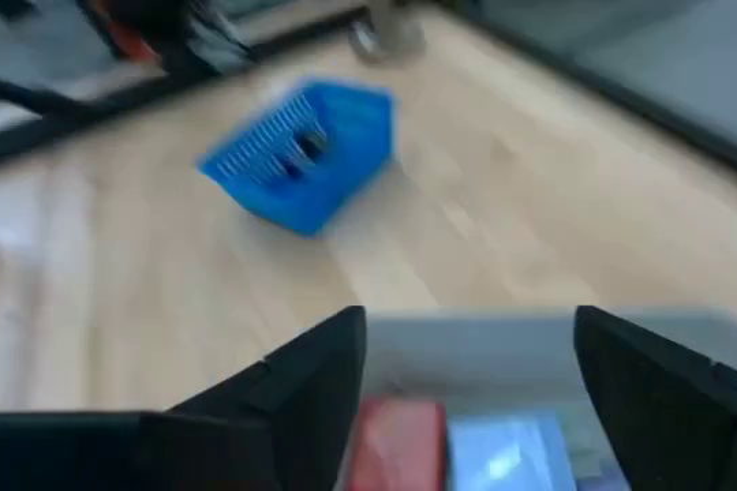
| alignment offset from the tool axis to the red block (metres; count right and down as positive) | (-0.023, +0.108) |
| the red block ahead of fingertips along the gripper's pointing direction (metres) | 0.062 |
